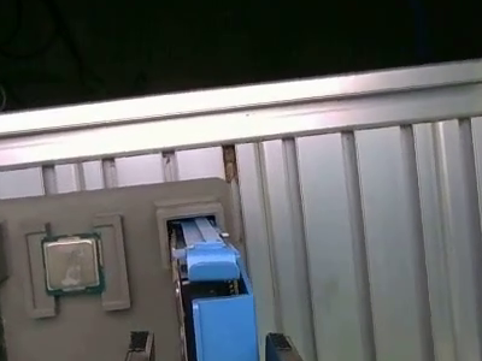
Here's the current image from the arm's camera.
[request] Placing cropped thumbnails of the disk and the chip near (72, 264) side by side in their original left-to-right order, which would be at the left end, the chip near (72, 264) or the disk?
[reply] the chip
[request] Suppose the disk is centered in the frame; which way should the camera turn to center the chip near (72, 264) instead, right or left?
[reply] left
